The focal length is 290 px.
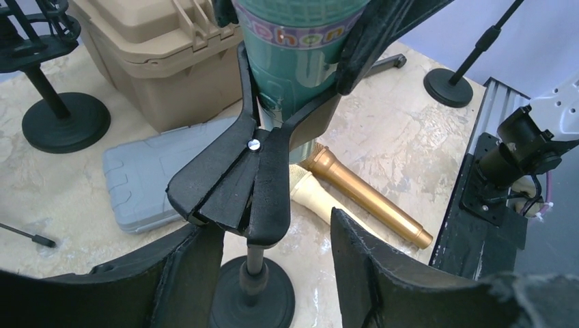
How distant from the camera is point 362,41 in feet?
0.24

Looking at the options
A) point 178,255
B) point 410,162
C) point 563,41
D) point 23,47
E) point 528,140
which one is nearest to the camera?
point 178,255

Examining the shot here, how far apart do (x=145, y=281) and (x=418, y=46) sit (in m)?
0.80

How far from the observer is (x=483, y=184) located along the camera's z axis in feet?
1.65

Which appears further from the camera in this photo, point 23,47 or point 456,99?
point 456,99

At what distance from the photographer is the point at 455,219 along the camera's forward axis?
1.540 ft

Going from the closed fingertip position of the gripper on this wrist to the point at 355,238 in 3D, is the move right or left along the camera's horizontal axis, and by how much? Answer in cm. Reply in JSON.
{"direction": "right", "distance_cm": 2.9}

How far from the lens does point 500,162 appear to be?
1.560 ft

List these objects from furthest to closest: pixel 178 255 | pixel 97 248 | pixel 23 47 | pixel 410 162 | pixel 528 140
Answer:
pixel 410 162, pixel 528 140, pixel 97 248, pixel 23 47, pixel 178 255

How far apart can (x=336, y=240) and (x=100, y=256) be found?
0.35 m

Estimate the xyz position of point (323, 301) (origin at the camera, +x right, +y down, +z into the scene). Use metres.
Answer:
(0.038, 0.171, 0.373)

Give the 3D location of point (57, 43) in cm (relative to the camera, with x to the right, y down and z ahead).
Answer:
(-23.2, -12.0, 28.4)

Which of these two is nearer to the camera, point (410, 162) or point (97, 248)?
point (97, 248)

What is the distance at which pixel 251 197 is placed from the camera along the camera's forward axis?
9.7cm

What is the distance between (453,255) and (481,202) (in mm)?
115

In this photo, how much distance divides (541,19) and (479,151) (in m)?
0.30

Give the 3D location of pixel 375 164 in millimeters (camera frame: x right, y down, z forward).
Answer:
(140, -4, 506)

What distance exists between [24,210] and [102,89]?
22.0cm

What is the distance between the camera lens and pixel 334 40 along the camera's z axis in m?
0.07

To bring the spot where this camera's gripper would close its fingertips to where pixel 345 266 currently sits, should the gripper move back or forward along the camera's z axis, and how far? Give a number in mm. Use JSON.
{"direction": "back", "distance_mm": 42}

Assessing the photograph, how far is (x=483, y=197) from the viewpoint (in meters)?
0.48

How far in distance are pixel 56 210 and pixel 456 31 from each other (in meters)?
0.82

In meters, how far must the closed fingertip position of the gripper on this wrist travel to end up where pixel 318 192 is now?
0.26

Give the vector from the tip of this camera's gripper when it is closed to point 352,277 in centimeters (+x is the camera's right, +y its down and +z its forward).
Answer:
(2.7, 1.2, -5.3)

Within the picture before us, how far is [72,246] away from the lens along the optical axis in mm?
354

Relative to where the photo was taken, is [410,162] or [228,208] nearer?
[228,208]

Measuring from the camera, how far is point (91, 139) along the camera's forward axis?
0.42 metres
